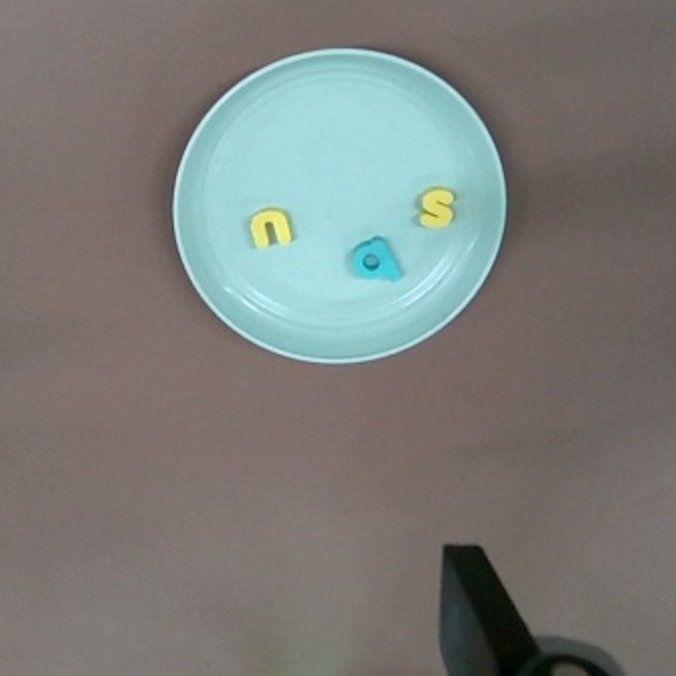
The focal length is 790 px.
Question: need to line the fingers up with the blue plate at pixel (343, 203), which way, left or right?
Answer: right

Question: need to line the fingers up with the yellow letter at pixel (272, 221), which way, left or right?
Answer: right

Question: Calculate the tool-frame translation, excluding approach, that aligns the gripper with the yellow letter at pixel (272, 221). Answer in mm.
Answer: 15 millimeters right, 56 millimeters up

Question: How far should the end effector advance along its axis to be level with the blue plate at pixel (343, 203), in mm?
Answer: 335 millimeters

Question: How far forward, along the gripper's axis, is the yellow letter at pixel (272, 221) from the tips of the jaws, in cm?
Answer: 33 centimeters

